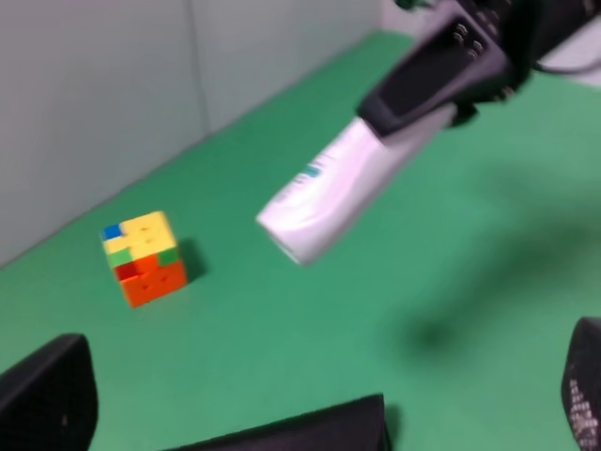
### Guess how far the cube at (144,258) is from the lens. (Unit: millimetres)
453 mm.

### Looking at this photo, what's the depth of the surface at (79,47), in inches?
19.8 in.

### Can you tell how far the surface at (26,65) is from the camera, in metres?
0.471 m.

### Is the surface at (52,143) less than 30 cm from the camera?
No.

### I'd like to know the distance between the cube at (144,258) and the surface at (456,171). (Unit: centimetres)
34.0 cm.

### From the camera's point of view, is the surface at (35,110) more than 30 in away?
No.

